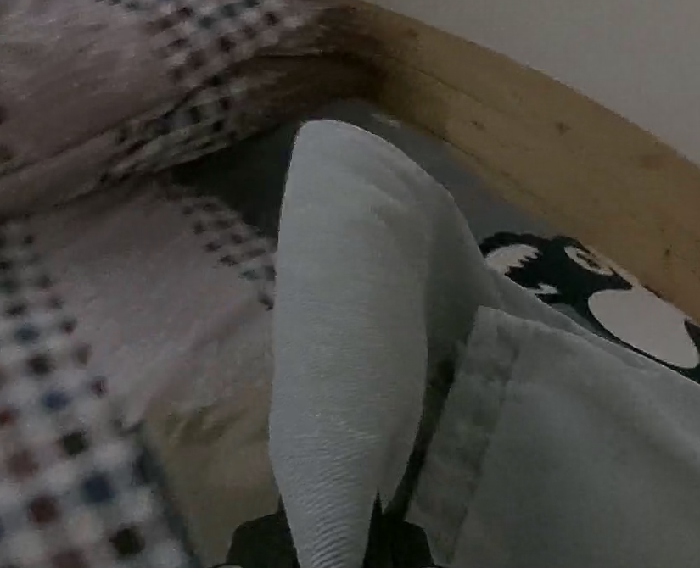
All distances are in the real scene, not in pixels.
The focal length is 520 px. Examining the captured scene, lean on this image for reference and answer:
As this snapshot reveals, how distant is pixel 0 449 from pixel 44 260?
0.284 meters

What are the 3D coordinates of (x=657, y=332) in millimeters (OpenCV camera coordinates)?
(350, 46, 521)

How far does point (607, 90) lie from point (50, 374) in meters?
0.862

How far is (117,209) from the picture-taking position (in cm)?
69.6

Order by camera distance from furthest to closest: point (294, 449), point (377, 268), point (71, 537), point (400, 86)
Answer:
point (400, 86) → point (71, 537) → point (377, 268) → point (294, 449)

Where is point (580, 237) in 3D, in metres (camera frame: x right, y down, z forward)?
(0.371, -0.081, 0.785)

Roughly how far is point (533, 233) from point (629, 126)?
26.1cm

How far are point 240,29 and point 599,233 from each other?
2.044ft

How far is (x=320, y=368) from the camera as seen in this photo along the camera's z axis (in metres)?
0.113

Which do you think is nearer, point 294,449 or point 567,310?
point 294,449

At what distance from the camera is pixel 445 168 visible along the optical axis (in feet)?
2.590

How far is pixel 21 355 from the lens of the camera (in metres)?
0.418

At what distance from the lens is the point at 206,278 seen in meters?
0.640

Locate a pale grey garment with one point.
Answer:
[361,315]

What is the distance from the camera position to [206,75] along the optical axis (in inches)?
26.60

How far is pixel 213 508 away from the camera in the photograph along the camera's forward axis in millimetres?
312

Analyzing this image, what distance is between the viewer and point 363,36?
860mm

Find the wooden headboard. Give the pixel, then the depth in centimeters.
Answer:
(632, 180), 71.2 centimeters

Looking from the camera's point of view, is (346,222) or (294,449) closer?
(294,449)

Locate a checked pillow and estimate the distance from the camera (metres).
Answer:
(64,69), 0.542 metres
